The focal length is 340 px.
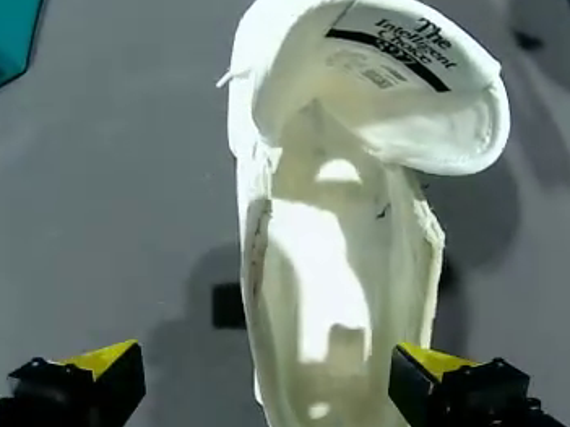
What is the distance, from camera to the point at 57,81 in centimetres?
24.5

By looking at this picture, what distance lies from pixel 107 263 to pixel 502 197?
29.5 centimetres

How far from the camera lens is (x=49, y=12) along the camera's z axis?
25.8cm

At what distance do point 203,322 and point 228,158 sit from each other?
0.112m

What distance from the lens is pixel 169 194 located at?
229mm

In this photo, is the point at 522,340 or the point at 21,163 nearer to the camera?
the point at 522,340

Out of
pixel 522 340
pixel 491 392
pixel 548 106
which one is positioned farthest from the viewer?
pixel 548 106

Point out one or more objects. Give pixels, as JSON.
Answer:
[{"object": "shoe", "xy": [341, 323]}]

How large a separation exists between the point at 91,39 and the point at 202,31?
11.0cm

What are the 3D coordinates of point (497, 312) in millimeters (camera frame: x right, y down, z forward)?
(156, 71, 210)

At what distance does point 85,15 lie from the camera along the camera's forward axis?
0.254 m

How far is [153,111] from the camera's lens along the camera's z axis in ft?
0.777

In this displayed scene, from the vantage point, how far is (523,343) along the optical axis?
205 millimetres

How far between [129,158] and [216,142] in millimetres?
68

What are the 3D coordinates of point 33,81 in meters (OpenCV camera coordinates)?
(-0.241, -0.129, 0.247)

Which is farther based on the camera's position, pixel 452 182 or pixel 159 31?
pixel 159 31

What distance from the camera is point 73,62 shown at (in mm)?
247

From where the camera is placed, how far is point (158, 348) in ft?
0.710
